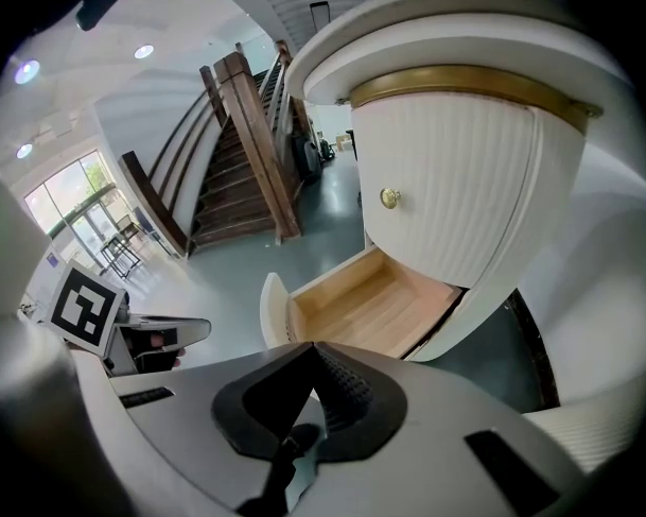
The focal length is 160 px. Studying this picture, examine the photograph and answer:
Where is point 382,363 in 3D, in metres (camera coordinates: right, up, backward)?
(0.031, -0.054, -0.072)

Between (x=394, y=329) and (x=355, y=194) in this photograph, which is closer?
(x=394, y=329)

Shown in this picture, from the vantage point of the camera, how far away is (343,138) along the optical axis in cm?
375.4

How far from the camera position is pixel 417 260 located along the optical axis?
0.211 m

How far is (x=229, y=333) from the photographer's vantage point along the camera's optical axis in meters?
0.738

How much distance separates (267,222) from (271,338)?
1.277 meters

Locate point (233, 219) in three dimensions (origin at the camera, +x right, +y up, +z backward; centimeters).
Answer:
(-90.4, 40.3, -148.3)

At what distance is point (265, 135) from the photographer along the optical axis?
2.466 feet

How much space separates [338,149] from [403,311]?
15.509 ft

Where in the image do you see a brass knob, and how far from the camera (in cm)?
(389, 199), 17.8 cm

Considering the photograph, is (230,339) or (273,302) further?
(230,339)

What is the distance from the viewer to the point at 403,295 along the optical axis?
1.237 ft

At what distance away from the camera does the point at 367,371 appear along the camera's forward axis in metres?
0.066

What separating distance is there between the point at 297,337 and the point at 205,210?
6.272ft

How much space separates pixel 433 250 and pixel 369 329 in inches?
9.29

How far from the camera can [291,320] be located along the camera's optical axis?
28.3 centimetres

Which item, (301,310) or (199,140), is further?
(199,140)

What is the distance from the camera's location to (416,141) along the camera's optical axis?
0.127 meters
